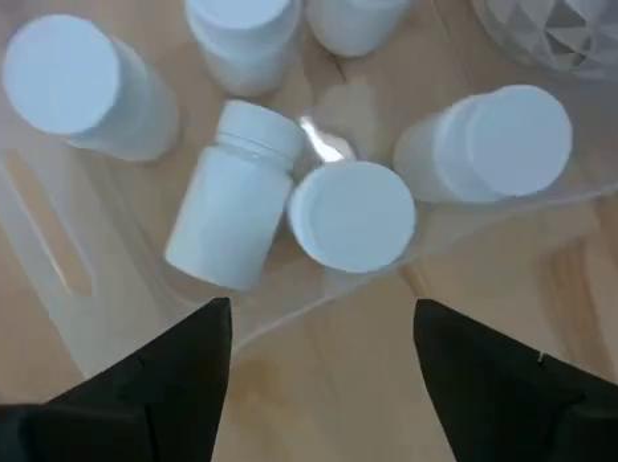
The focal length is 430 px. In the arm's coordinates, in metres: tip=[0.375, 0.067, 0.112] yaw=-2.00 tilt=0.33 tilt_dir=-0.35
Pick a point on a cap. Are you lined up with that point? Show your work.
Cap: at (62, 61)
Spot straight below the gripper: (312, 275)
Error right in the picture ≈ -0.078 m
Error up in the picture ≈ 0.074 m
Picture right, in the arm's axes = (cos(yaw), sin(yaw)) = (cos(-2.00), sin(-2.00)) = (-0.416, -0.909)
Picture up, in the arm's axes = (-sin(yaw), cos(yaw)) = (0.909, -0.416)
Move = error right × picture right + error up × picture up = -0.078 × (-0.416, -0.909) + 0.074 × (0.909, -0.416) = (0.100, 0.040) m
Goal = tip + move = (0.375, 0.067) + (0.100, 0.040) = (0.475, 0.107) m
Distance to move = √(0.100² + 0.040²) = 0.108 m
Lined up (within 0.02 m)? 0.108 ≥ 0.02, so no
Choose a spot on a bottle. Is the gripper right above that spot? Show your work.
Bottle: at (86, 92)
Spot straight below the gripper: (312, 275)
Error right in the picture ≈ -0.072 m
Error up in the picture ≈ 0.065 m
Picture right, in the arm's axes = (cos(yaw), sin(yaw)) = (cos(-2.00), sin(-2.00)) = (-0.416, -0.909)
Picture up, in the arm's axes = (-sin(yaw), cos(yaw)) = (0.909, -0.416)
Move = error right × picture right + error up × picture up = -0.072 × (-0.416, -0.909) + 0.065 × (0.909, -0.416) = (0.089, 0.038) m
Goal = tip + move = (0.375, 0.067) + (0.089, 0.038) = (0.464, 0.105) m
Distance to move = √(0.089² + 0.038²) = 0.097 m
Lined up (within 0.02 m)? 0.097 ≥ 0.02, so no
